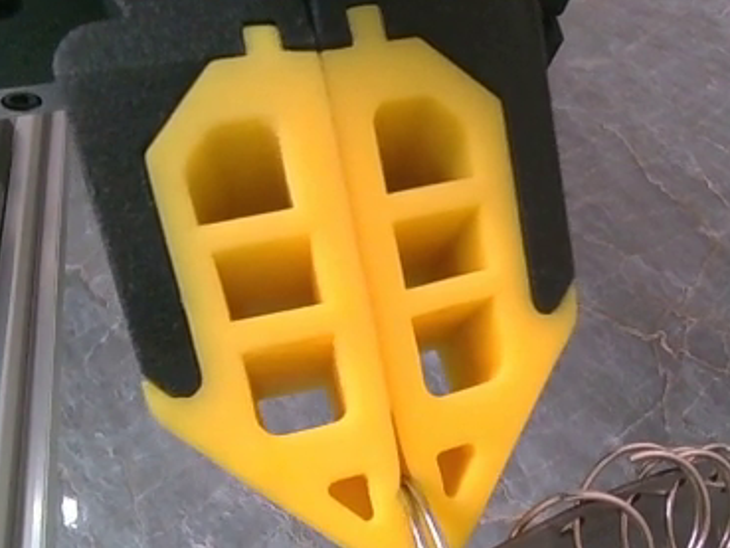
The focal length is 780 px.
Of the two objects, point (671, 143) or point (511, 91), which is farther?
point (671, 143)

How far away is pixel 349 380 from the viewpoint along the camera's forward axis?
0.292 feet

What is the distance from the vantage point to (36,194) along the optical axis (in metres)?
0.447

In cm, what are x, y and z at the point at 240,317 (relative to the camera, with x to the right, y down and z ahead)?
(-1.5, 0.5, 9.8)

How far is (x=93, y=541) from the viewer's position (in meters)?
0.285

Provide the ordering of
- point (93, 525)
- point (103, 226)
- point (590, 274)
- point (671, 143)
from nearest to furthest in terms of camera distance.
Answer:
1. point (103, 226)
2. point (93, 525)
3. point (590, 274)
4. point (671, 143)

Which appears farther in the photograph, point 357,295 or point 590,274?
point 590,274

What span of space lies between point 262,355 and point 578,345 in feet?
0.773

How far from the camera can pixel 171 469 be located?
11.81 inches

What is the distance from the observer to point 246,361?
89 mm

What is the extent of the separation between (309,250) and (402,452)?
26 mm

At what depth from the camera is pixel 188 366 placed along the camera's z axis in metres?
0.086

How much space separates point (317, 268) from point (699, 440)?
22.2 cm

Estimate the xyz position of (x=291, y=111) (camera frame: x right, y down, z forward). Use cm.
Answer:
(-0.8, -1.7, 8.6)

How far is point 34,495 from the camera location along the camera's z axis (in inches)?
11.99

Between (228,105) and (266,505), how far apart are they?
219 millimetres

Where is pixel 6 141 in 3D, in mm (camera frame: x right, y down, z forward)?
(-206, -76, 482)

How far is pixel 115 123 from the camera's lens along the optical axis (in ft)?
0.278

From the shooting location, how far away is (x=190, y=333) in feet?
0.283

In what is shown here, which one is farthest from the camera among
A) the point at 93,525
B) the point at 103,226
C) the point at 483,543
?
the point at 93,525

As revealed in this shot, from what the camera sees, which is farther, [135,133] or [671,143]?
[671,143]

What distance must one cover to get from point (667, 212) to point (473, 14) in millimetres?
285
